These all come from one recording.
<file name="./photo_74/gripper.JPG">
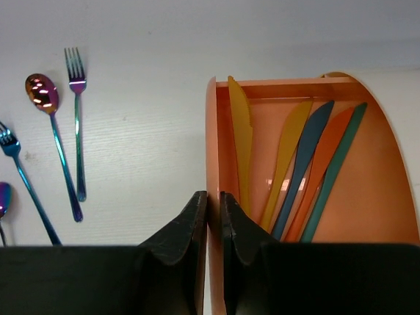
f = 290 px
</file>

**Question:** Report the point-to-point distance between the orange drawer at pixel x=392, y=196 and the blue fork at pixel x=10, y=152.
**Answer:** 44.9 centimetres

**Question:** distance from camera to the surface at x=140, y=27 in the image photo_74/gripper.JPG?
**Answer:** 41.7 centimetres

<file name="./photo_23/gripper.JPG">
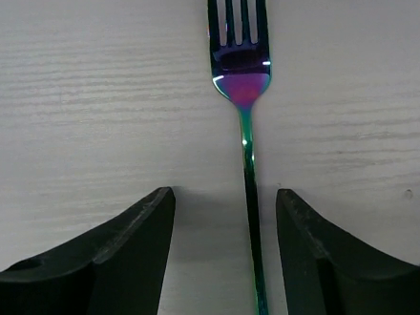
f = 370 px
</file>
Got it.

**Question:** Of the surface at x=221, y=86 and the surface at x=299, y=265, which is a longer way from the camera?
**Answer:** the surface at x=221, y=86

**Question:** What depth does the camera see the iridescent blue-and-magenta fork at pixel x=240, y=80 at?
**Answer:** 14.1 centimetres

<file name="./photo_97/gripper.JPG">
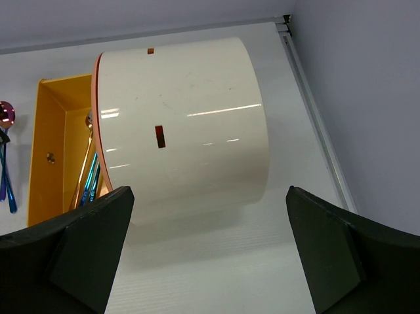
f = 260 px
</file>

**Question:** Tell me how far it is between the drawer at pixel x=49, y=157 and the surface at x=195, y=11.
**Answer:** 48.6 centimetres

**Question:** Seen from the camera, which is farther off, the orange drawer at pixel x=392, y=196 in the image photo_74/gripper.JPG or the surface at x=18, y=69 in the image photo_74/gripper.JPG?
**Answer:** the surface at x=18, y=69 in the image photo_74/gripper.JPG

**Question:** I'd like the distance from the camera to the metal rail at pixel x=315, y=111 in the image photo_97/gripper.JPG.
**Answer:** 54.9 centimetres

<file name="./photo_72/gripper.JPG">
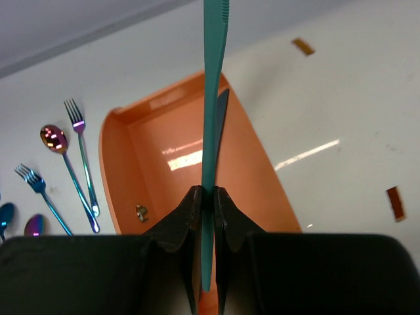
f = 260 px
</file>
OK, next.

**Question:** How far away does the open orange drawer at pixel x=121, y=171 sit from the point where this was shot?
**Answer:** 20.1 centimetres

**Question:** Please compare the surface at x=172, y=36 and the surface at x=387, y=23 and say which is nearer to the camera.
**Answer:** the surface at x=387, y=23

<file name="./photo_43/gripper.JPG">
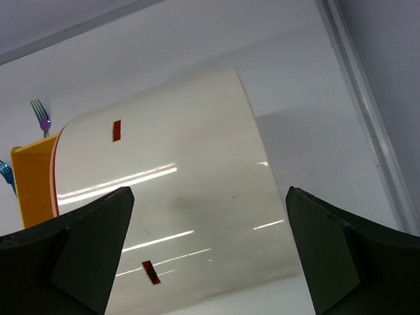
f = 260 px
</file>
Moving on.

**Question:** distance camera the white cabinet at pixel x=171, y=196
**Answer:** 18.3 centimetres

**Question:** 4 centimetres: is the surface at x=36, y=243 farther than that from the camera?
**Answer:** yes

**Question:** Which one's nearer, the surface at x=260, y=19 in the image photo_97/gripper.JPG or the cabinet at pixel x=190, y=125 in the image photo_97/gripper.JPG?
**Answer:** the cabinet at pixel x=190, y=125 in the image photo_97/gripper.JPG

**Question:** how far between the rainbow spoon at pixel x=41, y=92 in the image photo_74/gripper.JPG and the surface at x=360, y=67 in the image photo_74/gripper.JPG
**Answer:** 44.0 centimetres

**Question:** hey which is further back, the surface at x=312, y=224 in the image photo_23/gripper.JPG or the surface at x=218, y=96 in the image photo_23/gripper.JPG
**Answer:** the surface at x=218, y=96 in the image photo_23/gripper.JPG

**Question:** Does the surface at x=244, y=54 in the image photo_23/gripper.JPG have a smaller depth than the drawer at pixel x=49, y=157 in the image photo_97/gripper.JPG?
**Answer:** yes

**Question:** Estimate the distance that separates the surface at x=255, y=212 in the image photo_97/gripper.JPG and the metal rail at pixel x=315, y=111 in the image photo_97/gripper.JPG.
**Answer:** 26.0 centimetres

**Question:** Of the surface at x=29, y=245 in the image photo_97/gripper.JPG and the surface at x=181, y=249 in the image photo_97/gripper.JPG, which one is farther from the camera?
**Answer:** the surface at x=181, y=249 in the image photo_97/gripper.JPG

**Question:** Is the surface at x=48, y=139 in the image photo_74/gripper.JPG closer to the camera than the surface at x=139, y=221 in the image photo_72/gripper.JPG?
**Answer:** no

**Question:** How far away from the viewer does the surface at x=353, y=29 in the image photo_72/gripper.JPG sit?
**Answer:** 16.7 centimetres

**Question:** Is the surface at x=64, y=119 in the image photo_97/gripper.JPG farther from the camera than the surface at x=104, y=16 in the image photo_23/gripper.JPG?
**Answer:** yes

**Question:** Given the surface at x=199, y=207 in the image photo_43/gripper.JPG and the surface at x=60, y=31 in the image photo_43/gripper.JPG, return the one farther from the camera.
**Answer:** the surface at x=60, y=31 in the image photo_43/gripper.JPG

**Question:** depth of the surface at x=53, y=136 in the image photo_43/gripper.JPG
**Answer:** 30.0 centimetres

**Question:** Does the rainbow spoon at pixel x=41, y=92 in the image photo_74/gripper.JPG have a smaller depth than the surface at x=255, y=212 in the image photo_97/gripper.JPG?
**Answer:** yes

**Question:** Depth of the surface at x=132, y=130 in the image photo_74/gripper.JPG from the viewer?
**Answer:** 39.9 centimetres

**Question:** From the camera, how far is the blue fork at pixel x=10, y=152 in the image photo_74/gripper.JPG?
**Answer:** 39.6 centimetres

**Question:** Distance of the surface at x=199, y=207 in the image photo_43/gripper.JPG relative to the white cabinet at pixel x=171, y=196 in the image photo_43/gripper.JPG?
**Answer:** 2.1 centimetres

